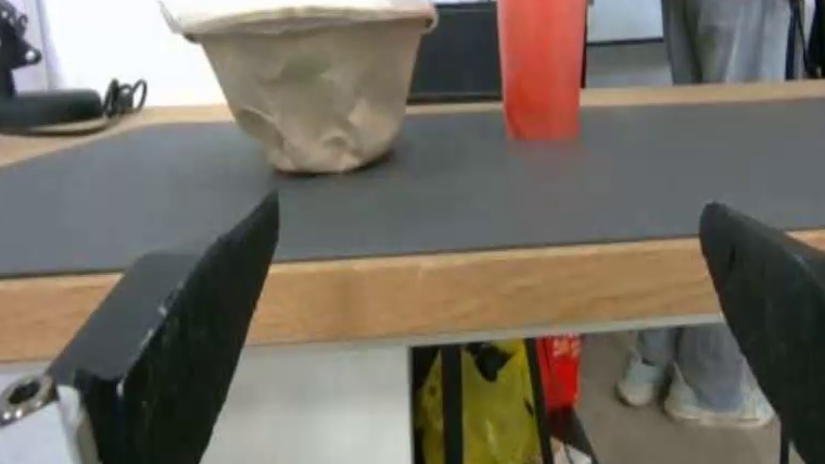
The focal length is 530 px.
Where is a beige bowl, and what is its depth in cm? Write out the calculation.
Position in the image: (315, 80)
Opposite edges: (309, 9), (320, 172)
Apparent size = sqrt((320 - 309)^2 + (172 - 9)^2) = 163 px
True size ≈ 8.1 cm
Distance = focal length * true size / apparent size = 530 * 8.1 / 163 = 26.3 cm
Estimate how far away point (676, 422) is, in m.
1.485
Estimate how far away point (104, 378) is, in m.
0.072
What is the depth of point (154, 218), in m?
0.255
